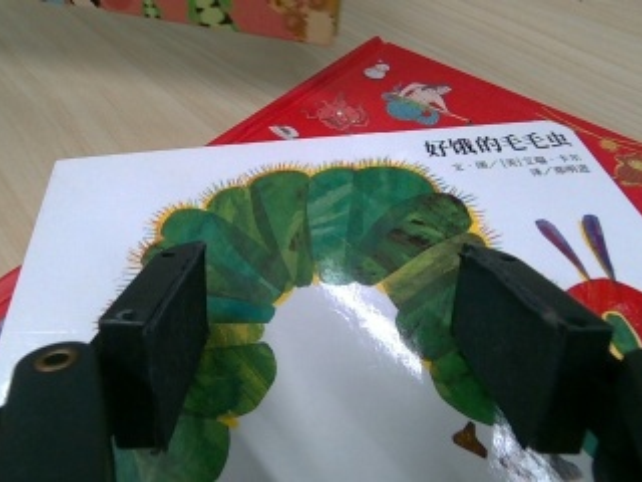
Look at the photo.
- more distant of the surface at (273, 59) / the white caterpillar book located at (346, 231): surface at (273, 59)
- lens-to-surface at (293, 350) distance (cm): 9.4
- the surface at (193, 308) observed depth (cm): 8.2
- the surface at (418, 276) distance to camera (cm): 11.3
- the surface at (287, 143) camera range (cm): 14.9
